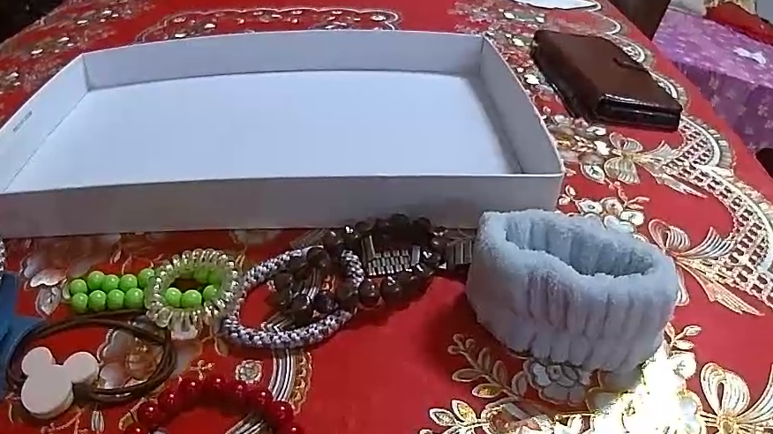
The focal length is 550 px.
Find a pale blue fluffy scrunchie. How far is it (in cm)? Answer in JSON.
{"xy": [571, 291], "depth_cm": 17.9}
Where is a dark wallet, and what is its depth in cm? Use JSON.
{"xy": [596, 76], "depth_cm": 38.5}
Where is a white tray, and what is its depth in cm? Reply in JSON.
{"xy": [272, 128], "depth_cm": 33.2}
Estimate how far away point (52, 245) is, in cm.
25.1
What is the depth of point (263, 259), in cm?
24.7
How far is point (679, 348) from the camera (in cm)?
21.7
